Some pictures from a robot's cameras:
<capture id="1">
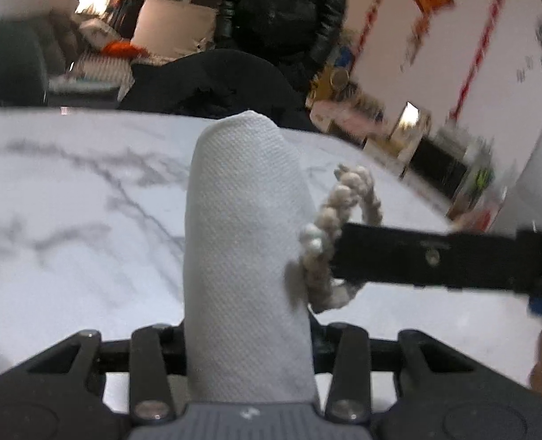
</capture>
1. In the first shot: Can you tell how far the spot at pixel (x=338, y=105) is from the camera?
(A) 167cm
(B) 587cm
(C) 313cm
(C) 313cm
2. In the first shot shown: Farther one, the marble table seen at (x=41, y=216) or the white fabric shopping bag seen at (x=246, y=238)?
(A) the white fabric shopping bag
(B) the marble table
(B) the marble table
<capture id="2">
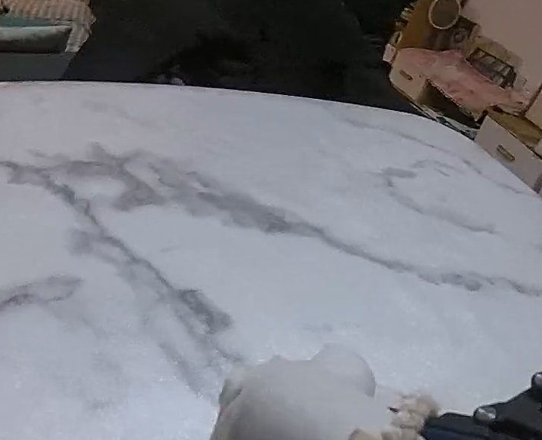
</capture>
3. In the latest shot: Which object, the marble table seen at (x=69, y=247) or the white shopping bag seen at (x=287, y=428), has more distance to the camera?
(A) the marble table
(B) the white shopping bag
(A) the marble table
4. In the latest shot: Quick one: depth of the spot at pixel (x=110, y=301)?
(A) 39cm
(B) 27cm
(B) 27cm
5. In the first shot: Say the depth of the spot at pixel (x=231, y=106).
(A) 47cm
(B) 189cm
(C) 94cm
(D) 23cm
(C) 94cm
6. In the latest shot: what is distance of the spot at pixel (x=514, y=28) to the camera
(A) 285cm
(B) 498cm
(A) 285cm
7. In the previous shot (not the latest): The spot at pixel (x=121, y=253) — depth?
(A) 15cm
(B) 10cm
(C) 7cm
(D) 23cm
(D) 23cm
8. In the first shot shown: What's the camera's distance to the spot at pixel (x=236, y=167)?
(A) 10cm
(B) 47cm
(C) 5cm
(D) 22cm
(A) 10cm
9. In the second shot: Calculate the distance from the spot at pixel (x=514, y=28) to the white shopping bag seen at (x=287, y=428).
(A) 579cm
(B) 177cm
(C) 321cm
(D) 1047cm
(C) 321cm
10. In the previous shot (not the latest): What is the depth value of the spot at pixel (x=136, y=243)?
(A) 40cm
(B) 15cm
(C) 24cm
(C) 24cm
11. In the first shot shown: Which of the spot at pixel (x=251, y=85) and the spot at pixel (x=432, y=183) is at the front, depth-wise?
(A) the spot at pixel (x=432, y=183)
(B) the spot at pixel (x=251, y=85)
(B) the spot at pixel (x=251, y=85)
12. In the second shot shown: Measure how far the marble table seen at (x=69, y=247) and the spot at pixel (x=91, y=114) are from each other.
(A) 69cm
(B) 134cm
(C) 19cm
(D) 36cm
(C) 19cm
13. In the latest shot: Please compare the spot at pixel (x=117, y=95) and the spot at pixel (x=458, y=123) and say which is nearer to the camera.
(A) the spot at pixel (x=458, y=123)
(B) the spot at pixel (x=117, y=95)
(B) the spot at pixel (x=117, y=95)
